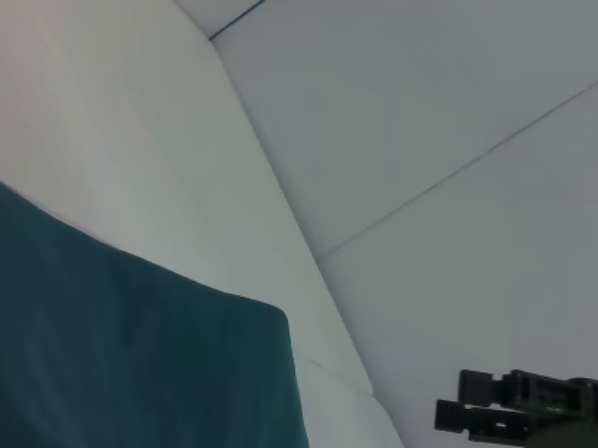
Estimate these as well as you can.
**Question:** How much distance lies between point (403, 288) and point (539, 76), point to point?
Options: 59 cm | 30 cm | 117 cm | 232 cm
**Answer:** 30 cm

**Question:** Please report the distance between the lens and point (539, 76).
Options: 106 cm | 28 cm | 55 cm
**Answer:** 106 cm

**Question:** Depth reading at point (347, 32)?
Options: 237 cm | 119 cm | 474 cm
**Answer:** 119 cm

**Question:** What distance is point (563, 195) from the camera at?
Options: 60 cm | 100 cm
**Answer:** 100 cm

